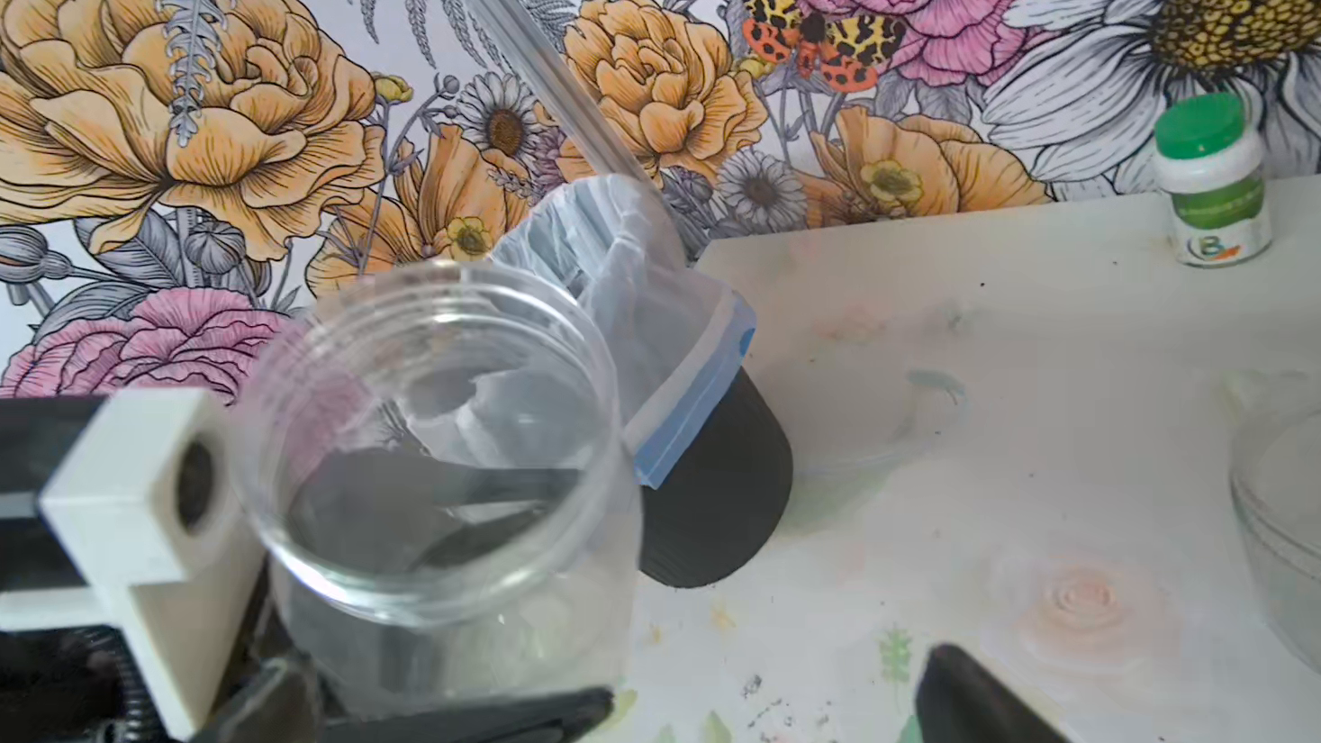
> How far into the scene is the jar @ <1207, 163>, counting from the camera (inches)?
14.4 inches
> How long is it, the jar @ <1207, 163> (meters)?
0.106 meters
